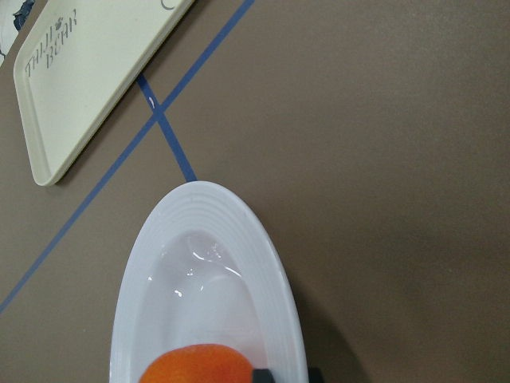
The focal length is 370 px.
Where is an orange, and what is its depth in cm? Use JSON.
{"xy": [197, 363], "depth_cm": 17.9}
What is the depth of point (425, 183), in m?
0.196
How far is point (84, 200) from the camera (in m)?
0.390
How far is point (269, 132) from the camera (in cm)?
26.3
